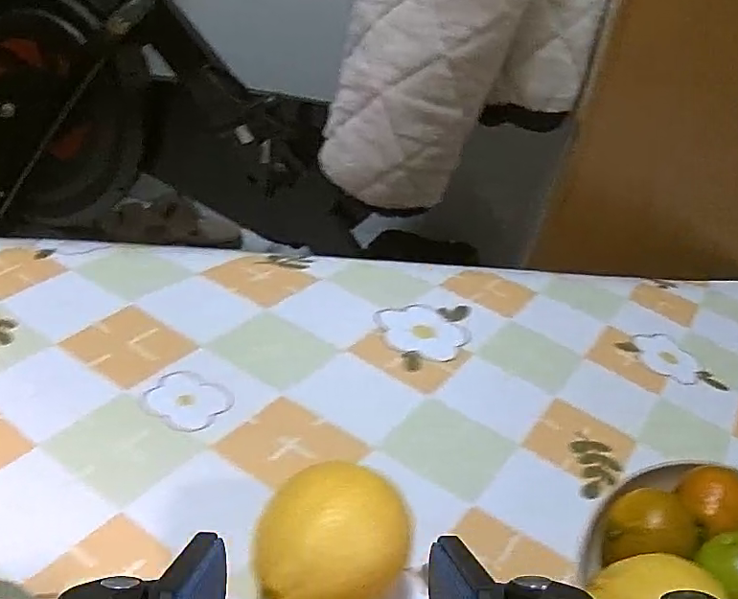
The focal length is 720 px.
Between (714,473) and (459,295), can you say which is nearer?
(714,473)

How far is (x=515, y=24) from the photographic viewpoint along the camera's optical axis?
743mm

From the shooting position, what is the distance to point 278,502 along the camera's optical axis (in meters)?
0.242

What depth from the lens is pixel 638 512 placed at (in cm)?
28.0

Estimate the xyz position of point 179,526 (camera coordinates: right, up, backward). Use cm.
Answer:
(-7.7, -9.1, -27.4)

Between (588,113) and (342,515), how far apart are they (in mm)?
536

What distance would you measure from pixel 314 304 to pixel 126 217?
3.292 feet

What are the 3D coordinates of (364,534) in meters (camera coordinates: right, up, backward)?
(-0.001, -0.079, -0.233)

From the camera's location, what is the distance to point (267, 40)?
127.9 centimetres

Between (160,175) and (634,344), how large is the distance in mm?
926

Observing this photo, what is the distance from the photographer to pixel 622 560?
0.252 meters

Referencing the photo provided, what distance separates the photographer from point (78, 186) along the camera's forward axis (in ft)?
3.864

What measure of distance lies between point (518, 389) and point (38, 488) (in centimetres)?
25.9

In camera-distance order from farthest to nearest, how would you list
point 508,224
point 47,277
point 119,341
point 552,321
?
point 508,224 > point 552,321 > point 47,277 > point 119,341

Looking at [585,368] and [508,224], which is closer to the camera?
[585,368]

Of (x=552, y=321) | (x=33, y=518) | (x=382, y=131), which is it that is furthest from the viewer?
(x=382, y=131)

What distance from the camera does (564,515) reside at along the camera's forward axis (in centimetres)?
32.5

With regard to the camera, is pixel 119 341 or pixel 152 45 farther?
pixel 152 45

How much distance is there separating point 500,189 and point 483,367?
2.801 ft

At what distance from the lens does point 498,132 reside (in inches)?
45.27

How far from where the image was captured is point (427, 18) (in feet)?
2.430

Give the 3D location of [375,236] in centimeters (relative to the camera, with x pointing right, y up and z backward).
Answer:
(1.2, 11.9, -135.0)

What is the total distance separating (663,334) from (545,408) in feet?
0.520
